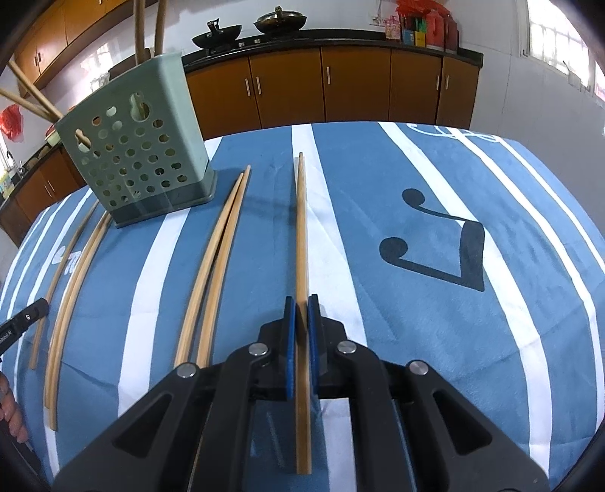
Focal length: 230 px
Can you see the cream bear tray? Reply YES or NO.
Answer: NO
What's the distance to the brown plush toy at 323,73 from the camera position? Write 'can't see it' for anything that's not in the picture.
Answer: can't see it
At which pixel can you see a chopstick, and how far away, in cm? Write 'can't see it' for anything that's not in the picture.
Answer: 301,226, 17.0 cm
